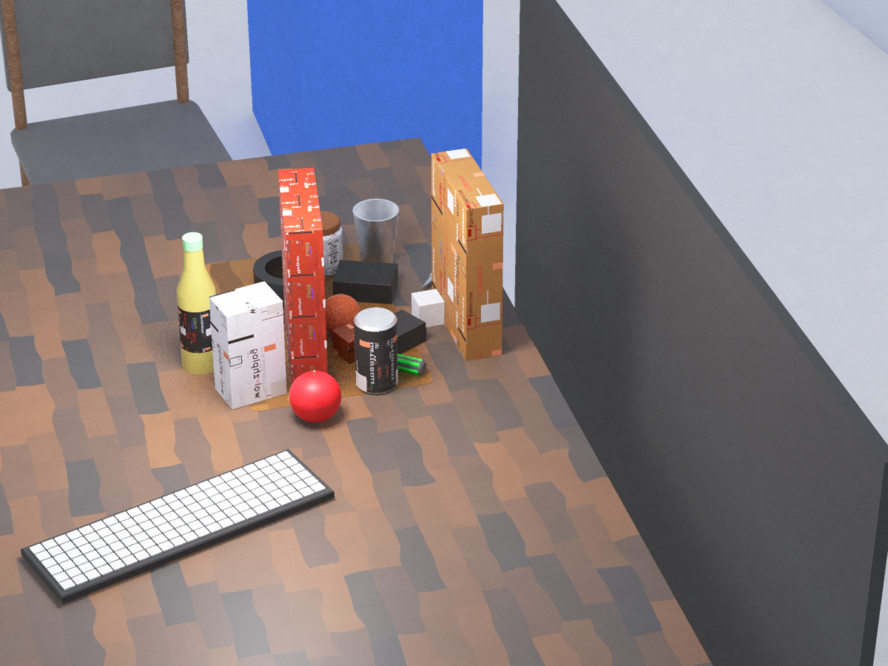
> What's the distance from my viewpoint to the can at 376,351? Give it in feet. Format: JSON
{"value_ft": 11.5}
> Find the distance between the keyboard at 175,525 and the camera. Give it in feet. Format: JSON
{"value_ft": 10.6}
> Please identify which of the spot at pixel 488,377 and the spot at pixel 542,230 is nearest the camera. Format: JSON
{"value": "spot at pixel 488,377"}
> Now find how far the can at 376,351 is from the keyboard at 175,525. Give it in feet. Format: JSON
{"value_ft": 1.5}
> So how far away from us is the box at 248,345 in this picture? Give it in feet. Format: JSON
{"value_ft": 11.3}
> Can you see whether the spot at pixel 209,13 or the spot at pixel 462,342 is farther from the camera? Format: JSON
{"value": "spot at pixel 209,13"}
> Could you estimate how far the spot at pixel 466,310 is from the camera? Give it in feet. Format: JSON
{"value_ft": 11.7}
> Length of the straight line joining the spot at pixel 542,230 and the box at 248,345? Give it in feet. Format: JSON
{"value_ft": 3.1}
